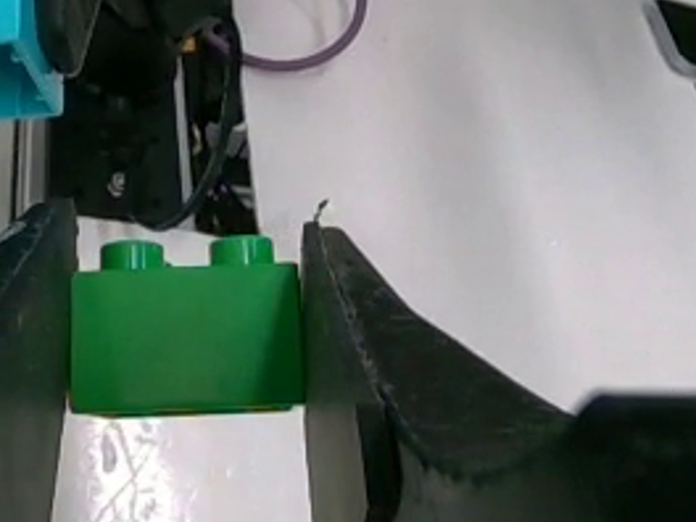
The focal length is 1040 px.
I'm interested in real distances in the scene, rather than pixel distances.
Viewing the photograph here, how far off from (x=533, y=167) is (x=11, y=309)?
59.6cm

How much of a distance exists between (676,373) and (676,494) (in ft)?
2.06

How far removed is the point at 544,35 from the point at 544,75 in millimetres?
43

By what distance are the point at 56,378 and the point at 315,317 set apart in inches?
1.38

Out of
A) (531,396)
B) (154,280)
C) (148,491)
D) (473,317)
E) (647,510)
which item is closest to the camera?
(647,510)

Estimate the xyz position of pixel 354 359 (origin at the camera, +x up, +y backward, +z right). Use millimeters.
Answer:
(-9, -95, 0)

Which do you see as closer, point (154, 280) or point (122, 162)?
point (154, 280)

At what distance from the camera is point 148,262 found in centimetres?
14.3

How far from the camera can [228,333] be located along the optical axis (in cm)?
14.0

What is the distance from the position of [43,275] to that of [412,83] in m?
0.56

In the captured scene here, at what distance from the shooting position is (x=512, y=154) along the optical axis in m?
0.68

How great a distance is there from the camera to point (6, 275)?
114mm

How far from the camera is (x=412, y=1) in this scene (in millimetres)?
714

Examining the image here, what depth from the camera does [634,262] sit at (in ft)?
2.20

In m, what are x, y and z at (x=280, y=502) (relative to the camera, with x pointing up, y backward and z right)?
(-0.106, -0.475, -0.031)

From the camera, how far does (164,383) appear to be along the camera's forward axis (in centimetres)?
13.9

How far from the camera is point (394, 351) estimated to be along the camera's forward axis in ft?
0.32

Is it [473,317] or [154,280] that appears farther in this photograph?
[473,317]

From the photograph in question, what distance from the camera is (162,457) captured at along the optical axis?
457 mm

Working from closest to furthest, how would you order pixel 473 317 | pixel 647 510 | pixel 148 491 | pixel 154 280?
pixel 647 510 < pixel 154 280 < pixel 148 491 < pixel 473 317

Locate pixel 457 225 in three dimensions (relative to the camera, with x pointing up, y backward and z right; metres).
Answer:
(0.022, -0.620, 0.063)

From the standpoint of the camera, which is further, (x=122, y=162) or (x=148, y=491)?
(x=122, y=162)

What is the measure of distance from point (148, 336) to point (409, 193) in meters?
0.48
